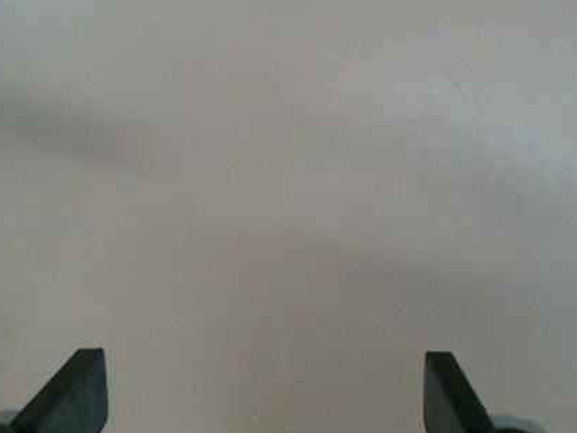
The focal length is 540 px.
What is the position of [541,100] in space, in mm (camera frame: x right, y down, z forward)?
(183, -84, 380)

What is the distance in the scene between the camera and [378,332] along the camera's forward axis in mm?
421

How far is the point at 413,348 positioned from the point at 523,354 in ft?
0.31

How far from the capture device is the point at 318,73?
13.99 inches

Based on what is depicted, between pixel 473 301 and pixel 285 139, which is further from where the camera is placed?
pixel 473 301

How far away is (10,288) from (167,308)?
107 millimetres

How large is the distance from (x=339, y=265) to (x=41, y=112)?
22.8 centimetres

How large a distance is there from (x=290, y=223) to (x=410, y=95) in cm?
12.3

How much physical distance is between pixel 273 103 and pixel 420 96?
102mm

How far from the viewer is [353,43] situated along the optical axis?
352 mm

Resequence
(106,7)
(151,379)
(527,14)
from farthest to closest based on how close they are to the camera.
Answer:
(151,379) > (527,14) > (106,7)

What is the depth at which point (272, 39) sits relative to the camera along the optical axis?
34.5 centimetres

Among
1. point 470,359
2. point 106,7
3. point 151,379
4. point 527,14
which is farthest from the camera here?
point 470,359

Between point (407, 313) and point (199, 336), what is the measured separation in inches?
6.20

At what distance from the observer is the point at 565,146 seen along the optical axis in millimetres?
394

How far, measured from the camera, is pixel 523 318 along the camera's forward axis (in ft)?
1.42

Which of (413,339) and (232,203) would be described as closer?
(232,203)

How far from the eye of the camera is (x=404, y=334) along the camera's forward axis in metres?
0.42

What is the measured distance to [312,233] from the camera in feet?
1.28

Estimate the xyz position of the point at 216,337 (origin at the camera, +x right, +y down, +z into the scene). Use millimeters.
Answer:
(-53, 88, 405)

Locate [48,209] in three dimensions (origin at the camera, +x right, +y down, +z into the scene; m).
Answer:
(-0.160, -0.005, 0.362)

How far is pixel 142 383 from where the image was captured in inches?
16.12

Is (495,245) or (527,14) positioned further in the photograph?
(495,245)
